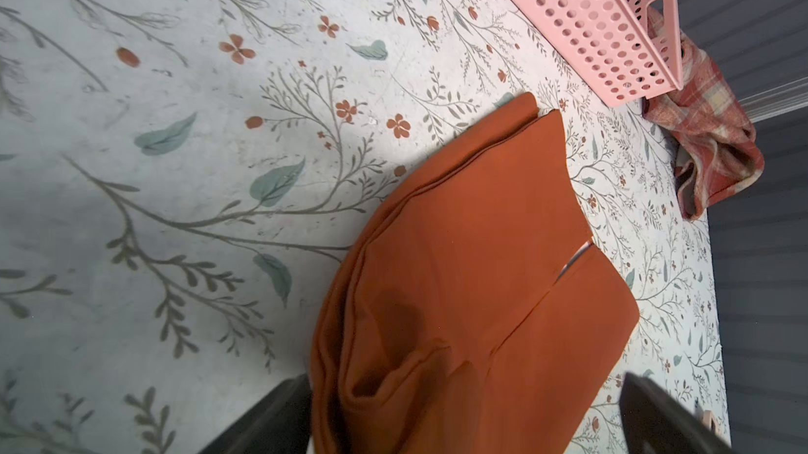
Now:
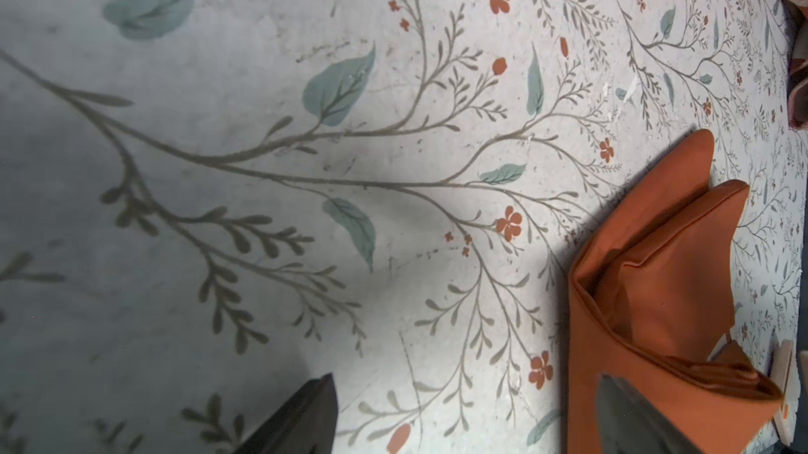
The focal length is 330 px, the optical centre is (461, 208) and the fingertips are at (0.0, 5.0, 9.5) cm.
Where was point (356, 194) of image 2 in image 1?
[280, 252]
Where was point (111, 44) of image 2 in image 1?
[135, 157]
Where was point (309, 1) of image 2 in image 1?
[262, 133]
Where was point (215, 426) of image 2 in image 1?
[146, 412]
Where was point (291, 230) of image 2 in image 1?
[228, 273]
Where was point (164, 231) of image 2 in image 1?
[141, 267]
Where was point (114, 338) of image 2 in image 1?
[92, 335]
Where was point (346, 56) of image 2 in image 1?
[283, 164]
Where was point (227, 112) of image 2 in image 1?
[198, 196]
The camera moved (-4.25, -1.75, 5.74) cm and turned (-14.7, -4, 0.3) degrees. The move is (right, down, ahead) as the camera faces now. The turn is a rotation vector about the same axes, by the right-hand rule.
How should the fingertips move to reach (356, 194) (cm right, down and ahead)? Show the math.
In image 1: (280, 252)
Lens distortion: small
Corrected for the turn = (280, 252) rotated by (14.7, 4, -0.3) degrees = (309, 168)
Disparity in x = 309 − 356 = -47 px
Pixels from centre = 309 − 461 = -152 px
Depth = (focal length × move right − pixels from centre × move ahead) ÷ disparity = (330 × (-4.25) − (-152) × 5.74) ÷ (-47) = (-1402.5 − (-872.48)) ÷ (-47) = -530.02 ÷ (-47) = 11.3 cm
Right of the camera = (x − centre x) × depth ÷ focal length = (356 − 461) × 11.3 ÷ 330 = -3.6 cm
Down from the camera = (y − centre y) × depth ÷ focal length = (194 − 208) × 11.3 ÷ 330 = -0.5 cm
From the fingertips = (right, down, depth) − fingertips = (-3.6, -0.5, 11.3) − (0.0, 5.0, 9.5) = (-3.6, -5.5, 1.8) cm
Between the fingers? no
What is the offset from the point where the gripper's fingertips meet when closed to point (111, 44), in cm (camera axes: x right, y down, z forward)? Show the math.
In image 1: (135, 157)
Lens distortion: small
Corrected for the turn = (135, 157) rotated by (14.7, 4, -0.3) degrees = (156, 73)
Disparity in x = 156 − 111 = 45 px
Pixels from centre = 156 − 461 = -305 px
Depth = (focal length × move right − pixels from centre × move ahead) ÷ disparity = (330 × (-4.25) − (-305) × 5.74) ÷ 45 = (-1402.5 − (-1750.7)) ÷ 45 = 348.2 ÷ 45 = 7.7 cm
Right of the camera ≈ -8.2 cm
Down from the camera ≈ -3.7 cm
From the fingertips = (right, down, depth) − fingertips = (-8.2, -3.7, 7.7) − (0.0, 5.0, 9.5) = (-8.2, -8.7, -1.8) cm
Between the fingers? no
